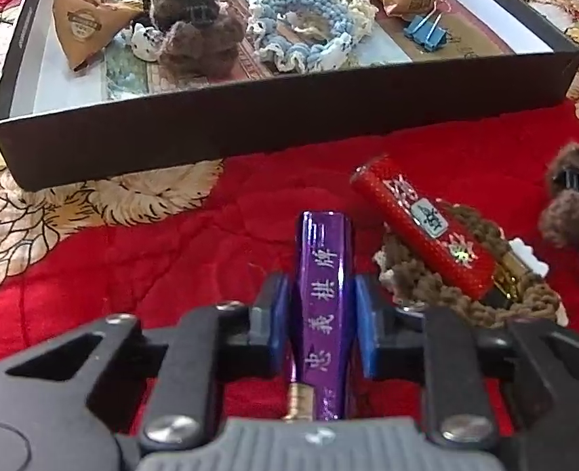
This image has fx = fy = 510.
Comparing how far the purple lighter seen at 321,294 and the brown fuzzy clip seen at 194,23 are from the camera, the nearer is the purple lighter.
Relative to the camera, the blue binder clip seen at 424,30 sits at a depth of 29.4 cm.
Out of the blue-white crocheted scrunchie seen at 306,30 and the red lighter seen at 421,233, closest to the camera is the red lighter.
Seen from the camera, the black shallow box seen at 259,132 lies at a depth of 22.4 cm.
